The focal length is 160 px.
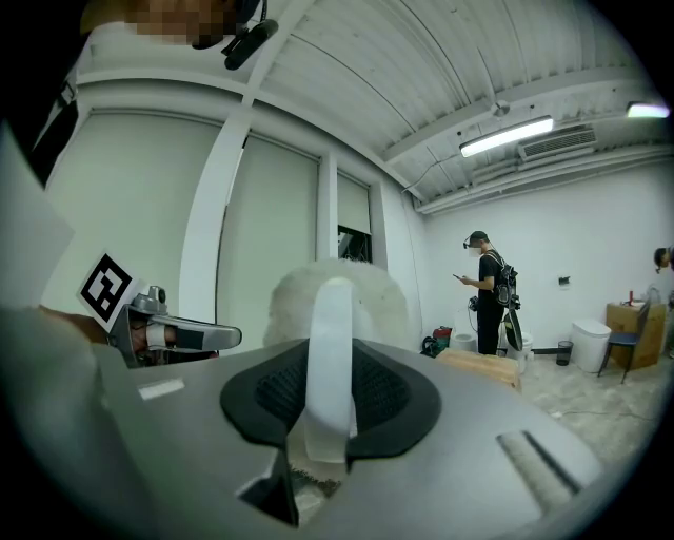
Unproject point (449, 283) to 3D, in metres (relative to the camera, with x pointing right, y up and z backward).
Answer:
(1.991, -0.315, -2.458)

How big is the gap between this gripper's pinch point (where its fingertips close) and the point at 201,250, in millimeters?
1053

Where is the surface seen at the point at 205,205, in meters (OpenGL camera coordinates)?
(-0.828, 0.382, -0.804)

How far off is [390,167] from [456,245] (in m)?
1.785

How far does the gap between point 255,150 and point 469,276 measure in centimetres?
339.5

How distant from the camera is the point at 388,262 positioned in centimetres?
185.7

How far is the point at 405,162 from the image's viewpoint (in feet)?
6.545

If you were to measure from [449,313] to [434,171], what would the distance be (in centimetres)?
240.4

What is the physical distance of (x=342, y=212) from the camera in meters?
1.792

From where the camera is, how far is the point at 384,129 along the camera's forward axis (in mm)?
1486

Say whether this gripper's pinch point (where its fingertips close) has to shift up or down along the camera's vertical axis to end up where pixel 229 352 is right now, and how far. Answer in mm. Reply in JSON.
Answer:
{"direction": "down", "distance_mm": 577}

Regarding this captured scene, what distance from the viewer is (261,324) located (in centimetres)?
110.8

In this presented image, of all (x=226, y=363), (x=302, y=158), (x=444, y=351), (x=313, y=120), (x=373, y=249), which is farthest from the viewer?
(x=373, y=249)

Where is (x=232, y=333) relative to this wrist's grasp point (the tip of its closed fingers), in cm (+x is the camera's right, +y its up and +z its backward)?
(-11.6, -2.7, -5.2)

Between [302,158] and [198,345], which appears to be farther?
[302,158]

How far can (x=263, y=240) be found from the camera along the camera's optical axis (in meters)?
1.197

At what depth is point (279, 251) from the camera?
1.268 m

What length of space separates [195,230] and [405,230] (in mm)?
2461

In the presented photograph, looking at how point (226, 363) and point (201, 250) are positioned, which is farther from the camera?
point (201, 250)

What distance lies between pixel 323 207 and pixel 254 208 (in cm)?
62.8

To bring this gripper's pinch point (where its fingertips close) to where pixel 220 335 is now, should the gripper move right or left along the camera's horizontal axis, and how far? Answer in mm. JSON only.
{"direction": "left", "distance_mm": 126}

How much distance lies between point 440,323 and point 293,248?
2.796 meters

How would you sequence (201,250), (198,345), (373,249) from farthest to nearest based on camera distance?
(373,249) > (201,250) > (198,345)

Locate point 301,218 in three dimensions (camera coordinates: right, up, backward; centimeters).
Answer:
(-32.5, 43.4, -142.9)

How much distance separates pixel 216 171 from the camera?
84.5cm

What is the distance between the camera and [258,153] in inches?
47.83

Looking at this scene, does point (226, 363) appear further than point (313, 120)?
No
